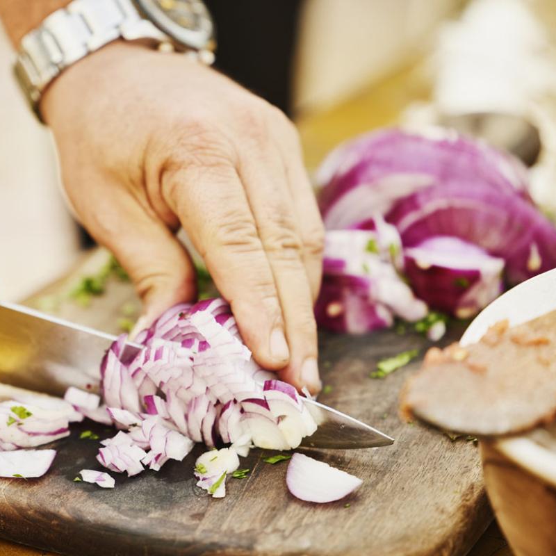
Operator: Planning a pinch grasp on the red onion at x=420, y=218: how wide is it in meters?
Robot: 0.09
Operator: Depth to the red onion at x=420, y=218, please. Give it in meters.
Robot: 0.49
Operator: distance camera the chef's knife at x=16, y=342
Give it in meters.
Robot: 0.43
